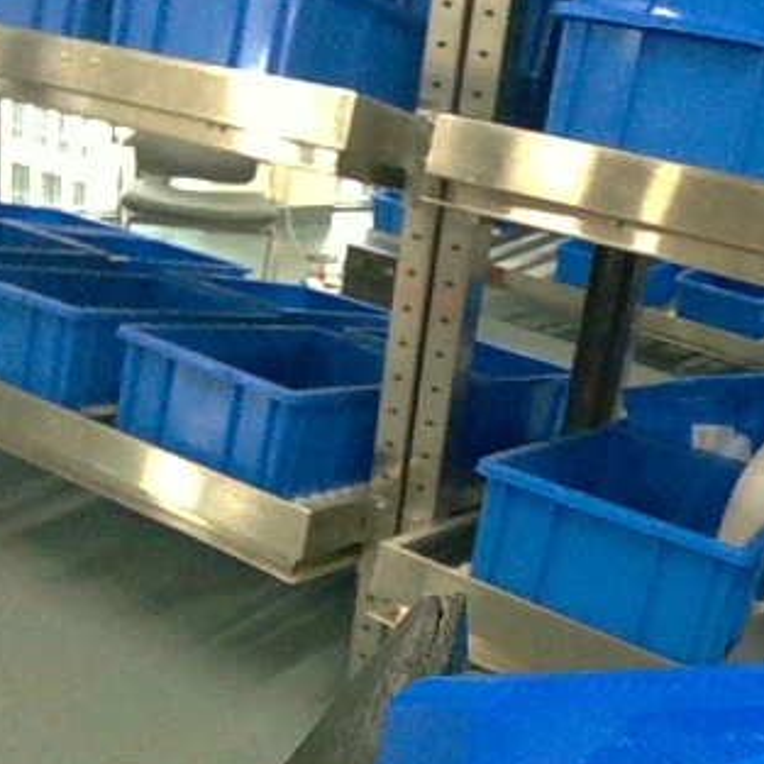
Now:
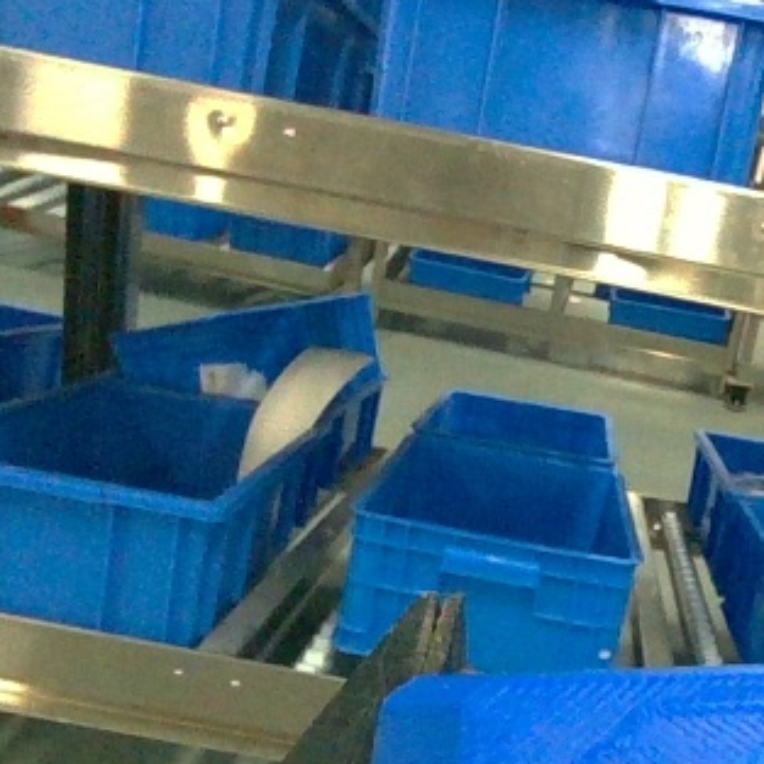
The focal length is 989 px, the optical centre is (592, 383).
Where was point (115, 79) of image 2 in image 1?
[723, 182]
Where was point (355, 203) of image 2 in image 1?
out of view
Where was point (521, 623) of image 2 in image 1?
out of view
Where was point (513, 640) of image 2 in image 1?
out of view
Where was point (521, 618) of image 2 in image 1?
out of view
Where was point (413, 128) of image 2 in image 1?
out of view
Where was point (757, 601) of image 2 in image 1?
out of view
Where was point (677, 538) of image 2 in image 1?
out of view
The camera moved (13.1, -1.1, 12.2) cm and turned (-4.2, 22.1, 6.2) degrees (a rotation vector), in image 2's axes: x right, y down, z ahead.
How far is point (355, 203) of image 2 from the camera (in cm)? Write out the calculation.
Match in image 1: out of view, so can't triangulate
Depth ≈ 86.1 cm
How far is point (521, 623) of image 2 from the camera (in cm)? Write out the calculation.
Match in image 1: out of view, so can't triangulate
Depth ≈ 109.4 cm
